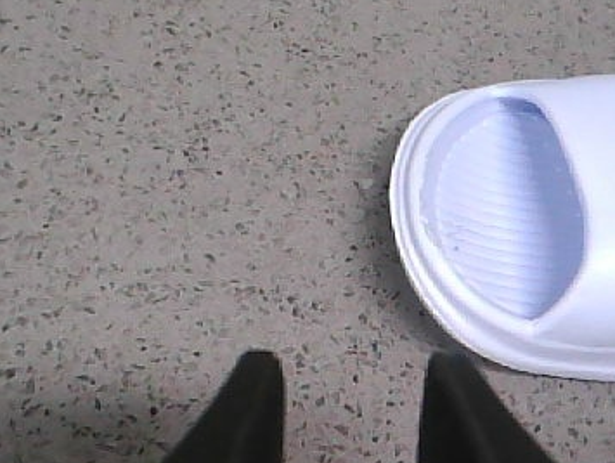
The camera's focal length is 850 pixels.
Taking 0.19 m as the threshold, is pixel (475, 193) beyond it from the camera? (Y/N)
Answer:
Y.
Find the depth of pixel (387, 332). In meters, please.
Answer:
0.247 m.
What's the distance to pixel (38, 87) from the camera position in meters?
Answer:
0.260 m.
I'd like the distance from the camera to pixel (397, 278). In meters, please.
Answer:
0.255 m.
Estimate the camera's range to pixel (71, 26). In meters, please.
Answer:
0.272 m.
